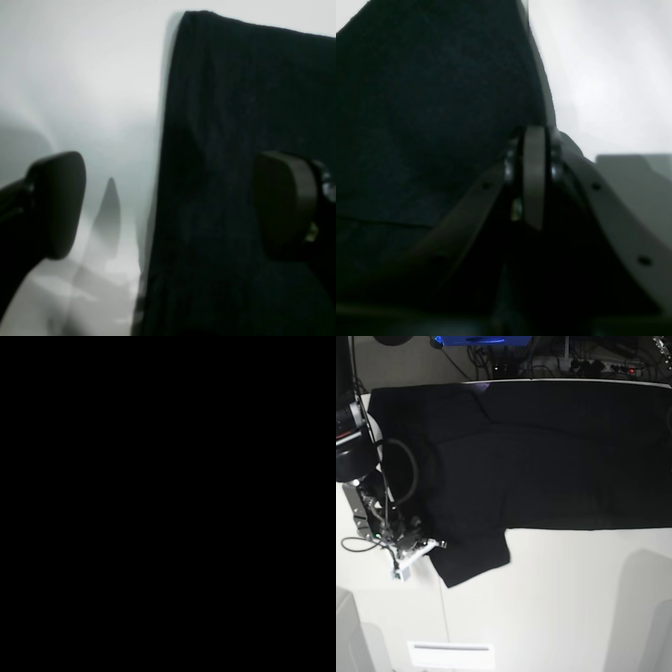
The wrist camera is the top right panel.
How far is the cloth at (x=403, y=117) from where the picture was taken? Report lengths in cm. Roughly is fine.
Estimated at 17 centimetres.
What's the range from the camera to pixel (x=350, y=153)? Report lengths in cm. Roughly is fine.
It's 18 centimetres away.
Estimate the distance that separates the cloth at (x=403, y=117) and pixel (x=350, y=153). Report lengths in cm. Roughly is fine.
About 5 centimetres, straight-line.
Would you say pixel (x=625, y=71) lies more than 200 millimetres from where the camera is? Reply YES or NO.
NO
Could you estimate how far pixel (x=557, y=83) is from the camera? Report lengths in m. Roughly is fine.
It's roughly 0.15 metres from the lens.
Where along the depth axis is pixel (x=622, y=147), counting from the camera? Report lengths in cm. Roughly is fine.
It's 15 centimetres away.
